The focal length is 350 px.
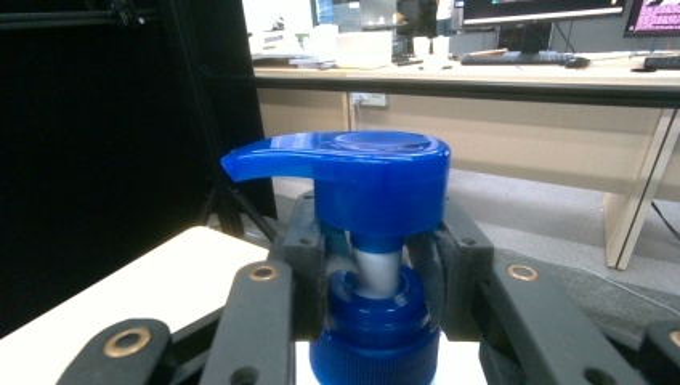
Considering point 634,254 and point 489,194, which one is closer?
point 634,254

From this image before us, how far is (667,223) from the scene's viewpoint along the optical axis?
1476mm

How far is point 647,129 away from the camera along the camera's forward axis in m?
1.106

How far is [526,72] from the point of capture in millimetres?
1216

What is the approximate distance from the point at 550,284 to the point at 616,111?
1400mm

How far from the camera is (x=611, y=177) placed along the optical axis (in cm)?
121.5

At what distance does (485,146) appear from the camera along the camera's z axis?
1395mm

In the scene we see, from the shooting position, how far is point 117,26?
118.1 cm

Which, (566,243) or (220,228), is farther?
(220,228)

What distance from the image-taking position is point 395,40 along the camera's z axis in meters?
1.661

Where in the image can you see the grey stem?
(377, 270)

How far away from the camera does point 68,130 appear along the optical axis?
1.129m

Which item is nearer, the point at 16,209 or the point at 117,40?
the point at 16,209

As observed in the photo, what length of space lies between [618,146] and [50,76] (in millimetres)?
1845

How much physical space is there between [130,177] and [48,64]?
1.441 ft

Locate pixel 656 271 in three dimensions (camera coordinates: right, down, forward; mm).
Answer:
(1203, 296, 1307)

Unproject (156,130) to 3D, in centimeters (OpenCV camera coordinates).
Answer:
(-72.1, -24.9, 137.0)

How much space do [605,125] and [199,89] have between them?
1477 mm
